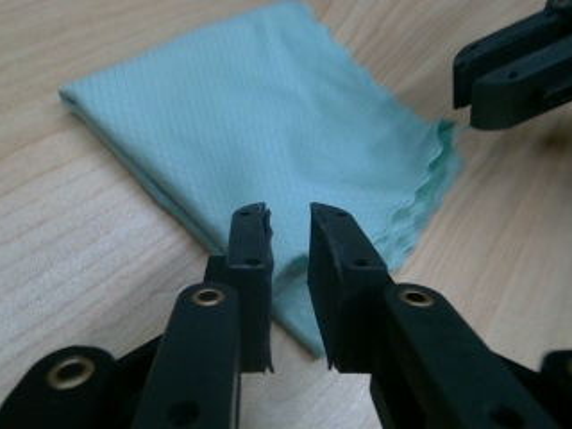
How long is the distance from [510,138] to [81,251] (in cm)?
21.7

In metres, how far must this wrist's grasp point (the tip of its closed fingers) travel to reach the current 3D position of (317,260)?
0.02

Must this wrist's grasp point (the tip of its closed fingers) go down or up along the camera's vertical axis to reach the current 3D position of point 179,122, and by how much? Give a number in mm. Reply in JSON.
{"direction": "up", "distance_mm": 43}

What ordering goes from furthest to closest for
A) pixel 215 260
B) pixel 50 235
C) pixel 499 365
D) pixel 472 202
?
pixel 472 202, pixel 50 235, pixel 215 260, pixel 499 365

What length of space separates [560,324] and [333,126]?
4.74 inches

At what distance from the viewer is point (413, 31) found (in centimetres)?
24.6

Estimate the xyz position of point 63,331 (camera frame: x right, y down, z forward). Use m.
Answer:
(-0.061, 0.032, 0.100)

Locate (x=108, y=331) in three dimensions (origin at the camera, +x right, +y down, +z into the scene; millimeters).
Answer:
(-50, 33, 104)

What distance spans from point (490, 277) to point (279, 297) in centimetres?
10.1

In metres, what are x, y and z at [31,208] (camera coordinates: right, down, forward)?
(-0.079, -0.002, 0.113)

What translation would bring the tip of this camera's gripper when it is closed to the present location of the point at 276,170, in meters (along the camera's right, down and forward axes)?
(-0.003, -0.024, 0.032)

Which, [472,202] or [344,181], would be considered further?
[472,202]

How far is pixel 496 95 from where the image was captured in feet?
0.48

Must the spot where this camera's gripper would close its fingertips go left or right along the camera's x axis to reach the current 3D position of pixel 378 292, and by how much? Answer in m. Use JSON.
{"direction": "right", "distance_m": 0.018}

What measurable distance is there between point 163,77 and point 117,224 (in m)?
0.07

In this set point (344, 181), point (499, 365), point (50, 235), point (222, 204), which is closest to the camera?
point (499, 365)

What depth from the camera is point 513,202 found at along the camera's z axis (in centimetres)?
19.2

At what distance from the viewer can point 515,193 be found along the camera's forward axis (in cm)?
19.6

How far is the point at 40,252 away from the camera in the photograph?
0.353 feet

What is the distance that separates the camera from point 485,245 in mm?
171

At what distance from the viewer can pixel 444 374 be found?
0.175ft

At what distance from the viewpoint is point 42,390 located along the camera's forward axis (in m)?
0.05

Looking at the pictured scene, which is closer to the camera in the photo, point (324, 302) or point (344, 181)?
point (324, 302)

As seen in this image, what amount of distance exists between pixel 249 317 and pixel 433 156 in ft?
0.45

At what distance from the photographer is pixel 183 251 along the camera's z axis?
12.3cm

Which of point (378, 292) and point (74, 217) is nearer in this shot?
point (378, 292)

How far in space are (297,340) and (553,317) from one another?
0.371 ft
